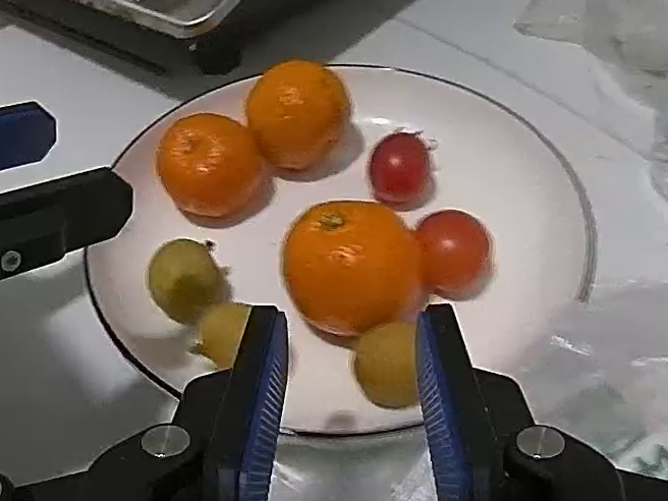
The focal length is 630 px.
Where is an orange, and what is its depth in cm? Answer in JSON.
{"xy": [349, 262], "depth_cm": 17.8}
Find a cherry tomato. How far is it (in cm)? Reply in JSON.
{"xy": [451, 238], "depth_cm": 20.2}
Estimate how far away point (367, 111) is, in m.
0.28
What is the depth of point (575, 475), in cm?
6.9
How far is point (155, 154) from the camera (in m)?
0.24
